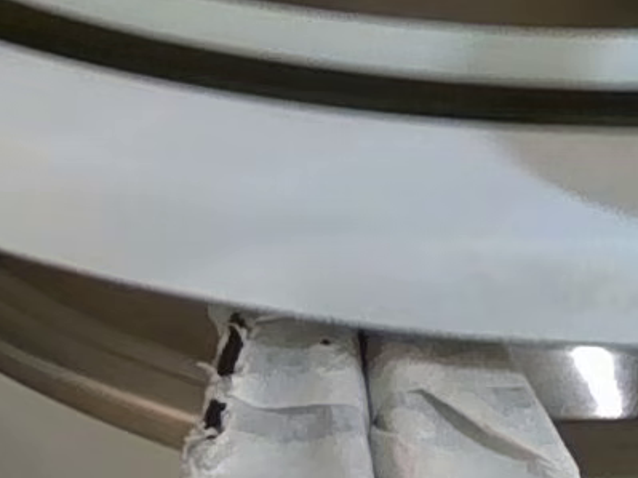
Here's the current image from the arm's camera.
At what distance from the camera does the spot at (255, 179) appear, in mm? 101
In this picture, how far from the camera is the spot at (29, 429), in mm? 166
What's the depth of the spot at (258, 258) in this frame, in mm? 99
